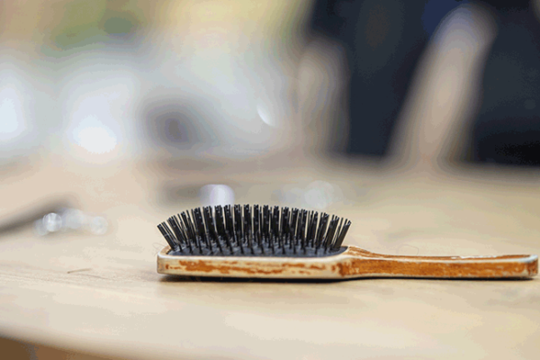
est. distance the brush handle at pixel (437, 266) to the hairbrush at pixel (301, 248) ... 85 millimeters
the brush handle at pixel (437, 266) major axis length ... 120 millimeters
